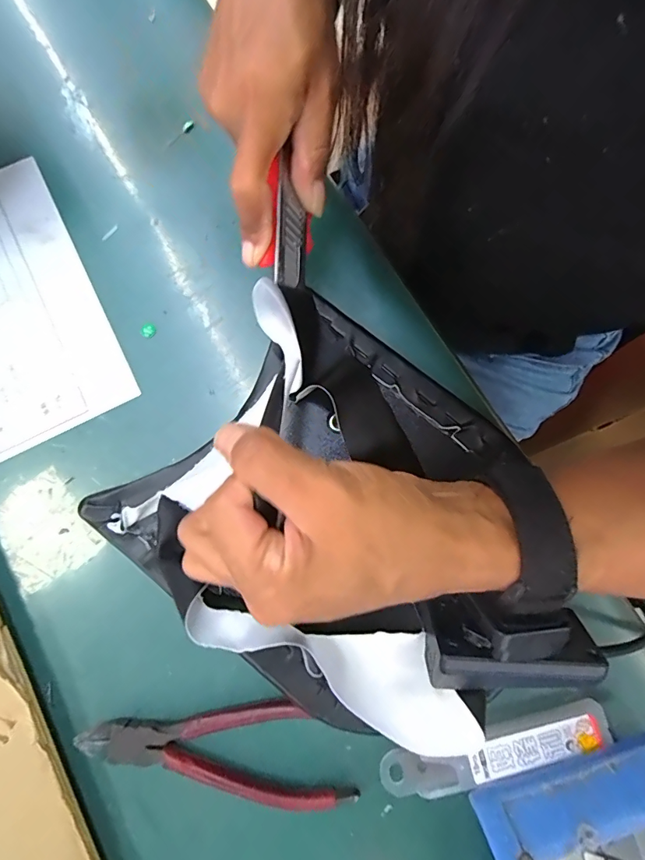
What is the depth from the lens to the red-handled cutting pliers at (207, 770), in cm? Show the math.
Opposite edges: (96, 726), (359, 797)
True size across the view ≈ 15.0 cm
Size in the image = √((359 − 96)² + (797 − 726)²) = 272 px
Focal length ≈ 440 px
Distance = focal length × true size ÷ size in the image = 440 × 15.0 ÷ 272 = 24.3 cm
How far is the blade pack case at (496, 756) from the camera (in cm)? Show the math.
Opposite edges: (380, 783), (607, 723)
True size across the view ≈ 13.0 cm
Size in the image = √((607 − 380)² + (783 − 723)²) = 235 px
Distance = focal length × true size ÷ size in the image = 440 × 13.0 ÷ 235 = 24.3 cm
